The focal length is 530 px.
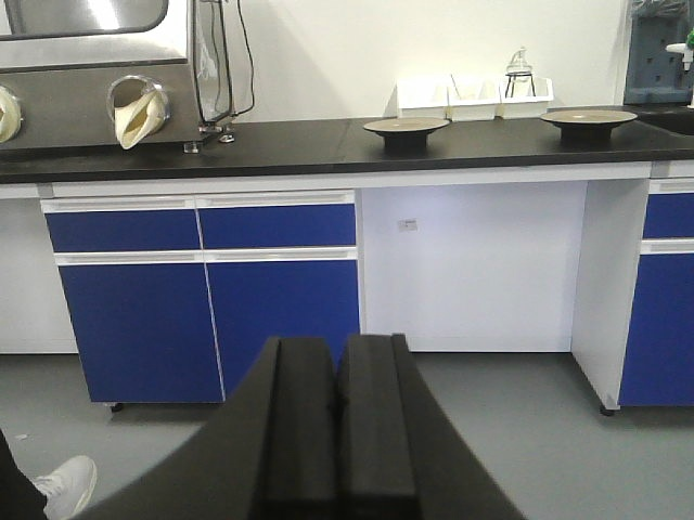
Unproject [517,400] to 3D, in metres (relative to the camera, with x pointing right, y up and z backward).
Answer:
(0.532, -0.469, -1.568)

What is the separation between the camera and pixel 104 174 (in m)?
1.273

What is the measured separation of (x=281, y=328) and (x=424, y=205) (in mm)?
581

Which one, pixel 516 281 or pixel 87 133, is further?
pixel 516 281

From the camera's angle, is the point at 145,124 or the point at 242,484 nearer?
the point at 242,484

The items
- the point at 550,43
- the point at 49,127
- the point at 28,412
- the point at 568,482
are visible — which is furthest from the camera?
the point at 550,43

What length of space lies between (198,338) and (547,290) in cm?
105.8

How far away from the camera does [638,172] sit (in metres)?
1.186

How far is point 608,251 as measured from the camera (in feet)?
4.657

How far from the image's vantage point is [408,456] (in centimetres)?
7.5

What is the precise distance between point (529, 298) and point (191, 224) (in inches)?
41.70

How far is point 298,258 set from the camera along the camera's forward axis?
1.333 metres

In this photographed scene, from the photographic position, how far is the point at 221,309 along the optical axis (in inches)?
54.84

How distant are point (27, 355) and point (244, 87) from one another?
1.238m

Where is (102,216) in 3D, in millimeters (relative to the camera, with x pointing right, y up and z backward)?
(-572, 55, -1338)

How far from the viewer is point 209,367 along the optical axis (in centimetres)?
145.2

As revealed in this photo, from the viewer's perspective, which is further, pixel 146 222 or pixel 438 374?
pixel 438 374

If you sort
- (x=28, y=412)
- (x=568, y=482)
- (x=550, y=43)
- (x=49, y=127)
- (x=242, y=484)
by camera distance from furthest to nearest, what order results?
(x=550, y=43) > (x=28, y=412) > (x=49, y=127) > (x=568, y=482) > (x=242, y=484)

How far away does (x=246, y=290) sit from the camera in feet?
4.500

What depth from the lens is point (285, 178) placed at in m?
1.254

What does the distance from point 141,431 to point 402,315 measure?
84.9 cm

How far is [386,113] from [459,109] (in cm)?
30.9

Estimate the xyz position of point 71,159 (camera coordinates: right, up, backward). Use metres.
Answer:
(-0.677, 0.203, -1.397)
